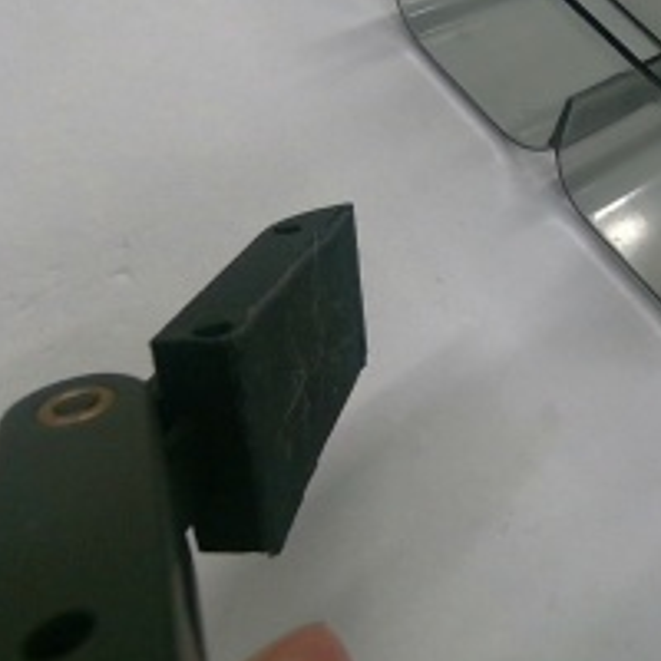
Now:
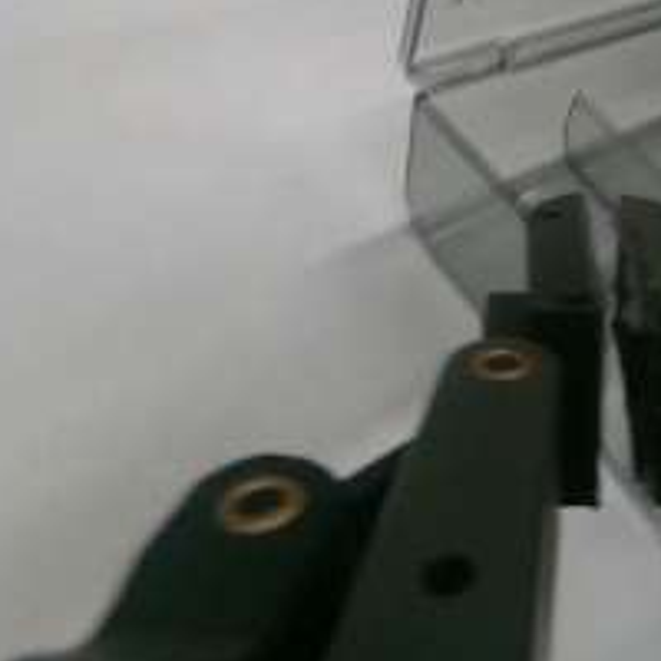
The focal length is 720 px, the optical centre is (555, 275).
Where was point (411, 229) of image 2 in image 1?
[400, 28]
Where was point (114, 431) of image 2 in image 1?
[58, 241]
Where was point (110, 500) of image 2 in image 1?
[60, 317]
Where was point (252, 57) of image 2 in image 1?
out of view
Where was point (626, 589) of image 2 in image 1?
out of view
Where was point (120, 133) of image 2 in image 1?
out of view
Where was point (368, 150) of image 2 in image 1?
out of view
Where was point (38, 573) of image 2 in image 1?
out of view
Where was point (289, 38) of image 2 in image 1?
out of view
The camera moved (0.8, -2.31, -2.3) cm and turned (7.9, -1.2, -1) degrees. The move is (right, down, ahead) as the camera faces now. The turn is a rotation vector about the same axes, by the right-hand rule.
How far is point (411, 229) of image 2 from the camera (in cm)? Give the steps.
In image 1: (400, 28)
Lens distortion: small
With the camera's turn undone = (400, 28) rotated by (-7.9, 1.2, 1) degrees = (424, 133)
Shift in y = 133 - 229 = -96 px
Pixels from centre = 133 - 275 = -142 px
Depth = (focal length × move down - pixels from centre × move ahead) / shift = (720 × (-2.31) - (-142) × (-2.3)) / (-96) = (-1663.2 - 326.6) / (-96) = -1989.8 / (-96) = 20.7 cm
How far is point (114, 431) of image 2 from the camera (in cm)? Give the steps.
In image 1: (58, 241)
Lens distortion: small
With the camera's turn undone = (58, 241) rotated by (-7.9, 1.2, 1) degrees = (79, 332)
Shift in y = 332 - 431 = -99 px
Pixels from centre = 332 - 275 = 57 px
Depth = (focal length × move down - pixels from centre × move ahead) / shift = (720 × (-2.31) - 57 × (-2.3)) / (-99) = (-1663.2 - (-131.1)) / (-99) = -1532.1 / (-99) = 15.5 cm
